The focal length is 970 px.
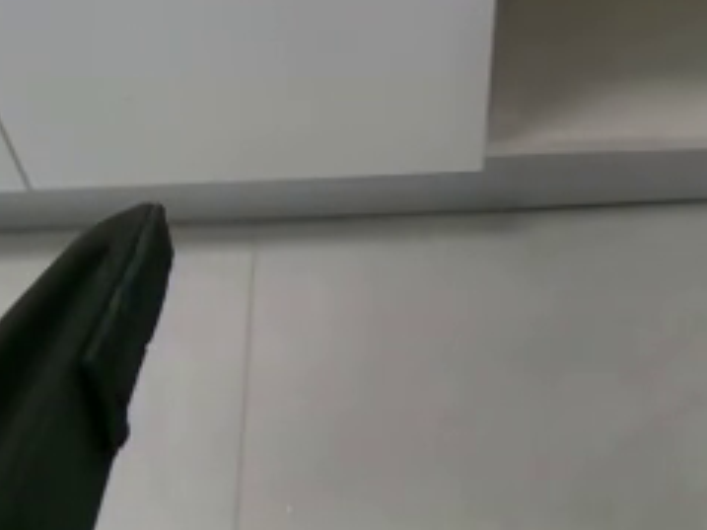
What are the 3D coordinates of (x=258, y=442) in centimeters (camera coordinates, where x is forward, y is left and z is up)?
(80.2, 7.4, -14.4)

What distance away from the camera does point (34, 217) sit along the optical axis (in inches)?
37.38

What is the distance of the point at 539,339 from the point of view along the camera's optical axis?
33.23 inches

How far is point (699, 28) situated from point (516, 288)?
0.291 m

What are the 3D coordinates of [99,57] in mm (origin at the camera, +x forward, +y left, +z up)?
(757, 185, 153)

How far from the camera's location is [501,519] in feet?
2.441

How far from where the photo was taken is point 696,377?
2.657 ft

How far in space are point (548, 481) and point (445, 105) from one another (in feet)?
1.021

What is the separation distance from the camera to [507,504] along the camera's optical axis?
2.463 ft

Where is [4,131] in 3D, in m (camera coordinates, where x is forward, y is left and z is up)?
(0.814, 0.271, 0.104)

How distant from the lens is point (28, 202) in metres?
0.932

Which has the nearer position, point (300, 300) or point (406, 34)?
point (406, 34)

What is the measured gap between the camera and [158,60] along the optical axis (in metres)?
0.758

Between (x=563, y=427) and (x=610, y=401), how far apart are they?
4.9 centimetres

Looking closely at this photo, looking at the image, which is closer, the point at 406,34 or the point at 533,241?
the point at 406,34

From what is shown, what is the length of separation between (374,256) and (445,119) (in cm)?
17.1

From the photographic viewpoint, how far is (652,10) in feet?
2.895

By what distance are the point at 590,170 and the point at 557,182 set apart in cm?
3.2

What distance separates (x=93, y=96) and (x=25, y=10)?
81 millimetres

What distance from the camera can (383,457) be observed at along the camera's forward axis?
2.576 feet

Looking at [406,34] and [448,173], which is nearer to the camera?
[406,34]
